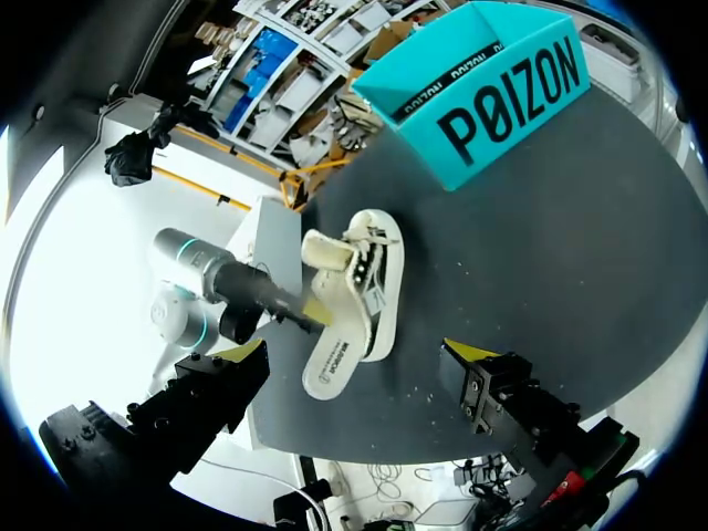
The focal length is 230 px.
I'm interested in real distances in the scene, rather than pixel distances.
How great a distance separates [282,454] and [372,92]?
1.868 metres

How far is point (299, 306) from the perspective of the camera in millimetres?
321

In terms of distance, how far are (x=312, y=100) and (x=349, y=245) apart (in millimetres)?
2056

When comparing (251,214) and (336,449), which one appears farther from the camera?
(251,214)

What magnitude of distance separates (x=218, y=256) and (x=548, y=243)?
471mm

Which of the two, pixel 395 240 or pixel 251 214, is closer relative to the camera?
pixel 395 240

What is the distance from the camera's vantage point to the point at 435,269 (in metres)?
0.333

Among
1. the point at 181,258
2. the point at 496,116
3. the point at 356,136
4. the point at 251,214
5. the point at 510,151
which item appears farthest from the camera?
the point at 356,136

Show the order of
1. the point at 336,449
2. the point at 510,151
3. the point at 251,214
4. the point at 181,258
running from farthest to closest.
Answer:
1. the point at 251,214
2. the point at 336,449
3. the point at 181,258
4. the point at 510,151

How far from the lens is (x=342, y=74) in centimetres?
156.9

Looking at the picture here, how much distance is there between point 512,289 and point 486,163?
19.8cm

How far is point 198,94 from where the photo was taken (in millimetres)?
1680

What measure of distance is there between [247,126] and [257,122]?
48.0 centimetres

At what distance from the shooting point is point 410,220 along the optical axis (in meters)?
0.392

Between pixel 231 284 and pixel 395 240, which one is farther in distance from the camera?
pixel 395 240

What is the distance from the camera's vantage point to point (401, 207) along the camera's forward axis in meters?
0.418

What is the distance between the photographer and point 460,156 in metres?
0.288

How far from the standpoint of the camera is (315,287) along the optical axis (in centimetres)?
36.0

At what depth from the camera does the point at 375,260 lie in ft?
1.145

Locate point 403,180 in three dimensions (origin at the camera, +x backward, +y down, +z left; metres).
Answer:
(-0.433, -0.161, -0.093)

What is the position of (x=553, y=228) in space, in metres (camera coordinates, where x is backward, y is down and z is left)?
(-0.216, -0.044, -0.252)

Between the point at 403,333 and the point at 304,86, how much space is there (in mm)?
2126

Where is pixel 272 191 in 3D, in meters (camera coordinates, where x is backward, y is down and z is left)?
(-2.271, -0.747, 0.872)
